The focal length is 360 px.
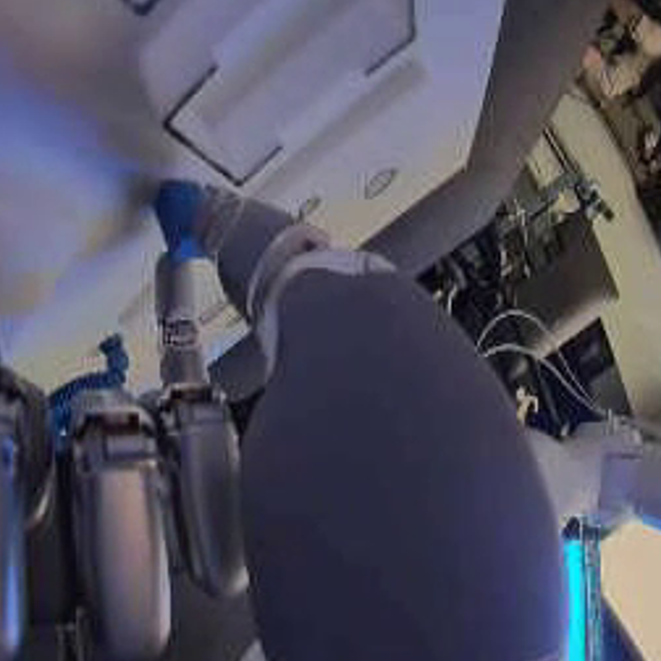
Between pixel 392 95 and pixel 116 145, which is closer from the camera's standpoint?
pixel 116 145

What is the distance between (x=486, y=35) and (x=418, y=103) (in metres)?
0.045

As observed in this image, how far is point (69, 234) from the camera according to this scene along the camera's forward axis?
0.092m

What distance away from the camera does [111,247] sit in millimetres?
114

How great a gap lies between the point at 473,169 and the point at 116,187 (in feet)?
1.043

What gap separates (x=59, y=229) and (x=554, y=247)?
1.612 metres

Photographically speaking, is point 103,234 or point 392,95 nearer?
point 103,234

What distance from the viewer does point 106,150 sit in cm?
7.9

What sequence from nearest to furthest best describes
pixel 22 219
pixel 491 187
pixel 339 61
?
pixel 22 219
pixel 339 61
pixel 491 187

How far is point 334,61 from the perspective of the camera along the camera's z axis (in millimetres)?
96

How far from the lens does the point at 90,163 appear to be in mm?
78

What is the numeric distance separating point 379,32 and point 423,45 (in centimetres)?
5.0

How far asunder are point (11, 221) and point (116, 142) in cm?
3.5

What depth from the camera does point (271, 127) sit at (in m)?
0.100

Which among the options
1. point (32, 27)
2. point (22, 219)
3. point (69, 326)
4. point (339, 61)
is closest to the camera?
point (32, 27)

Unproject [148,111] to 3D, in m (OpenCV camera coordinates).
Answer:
(-0.047, -0.049, 0.080)

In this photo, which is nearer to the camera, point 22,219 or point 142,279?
point 22,219

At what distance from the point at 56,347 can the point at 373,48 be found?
175 mm

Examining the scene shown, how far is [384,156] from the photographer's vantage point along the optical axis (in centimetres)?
18.0

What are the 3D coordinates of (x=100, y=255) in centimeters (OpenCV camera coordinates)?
(-8.5, -2.4, 11.3)

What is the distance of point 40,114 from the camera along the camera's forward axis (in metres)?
0.056

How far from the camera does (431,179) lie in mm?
260

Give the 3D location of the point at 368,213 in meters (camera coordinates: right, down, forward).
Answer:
(0.027, -0.063, 0.237)
